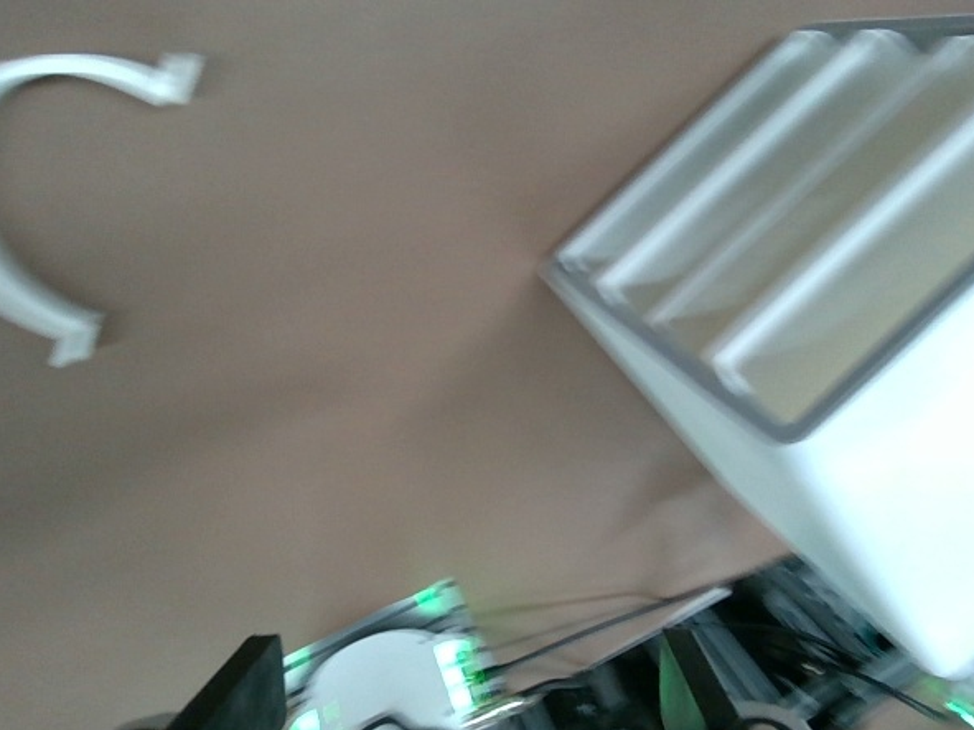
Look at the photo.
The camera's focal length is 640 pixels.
(1) The whole white curved clip right of the gripper? True or false?
Solution: False.
(2) How far back from the lens is the whole white curved clip? Answer in a sentence.
Solution: From the lens, the whole white curved clip is about 37.1 cm away.
(3) gripper cam: up or down to line up with the whole white curved clip? Answer in a sentence.
Solution: To point right at the whole white curved clip, the image-frame shift for the gripper is up.
